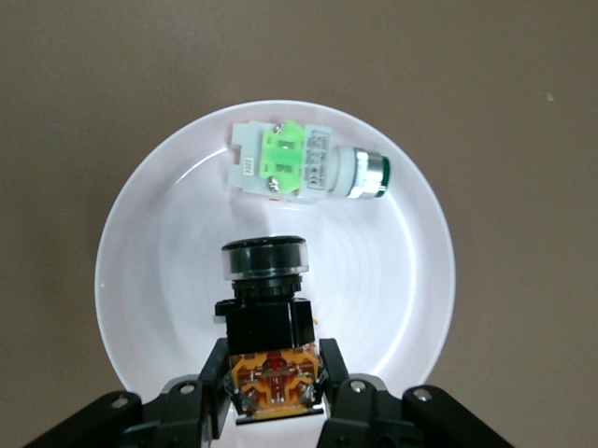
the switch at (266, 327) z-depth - 12.9 cm
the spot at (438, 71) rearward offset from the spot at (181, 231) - 3.9 cm
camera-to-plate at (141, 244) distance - 18.0 cm
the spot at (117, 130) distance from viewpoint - 18.6 cm
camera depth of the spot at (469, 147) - 22.8 cm
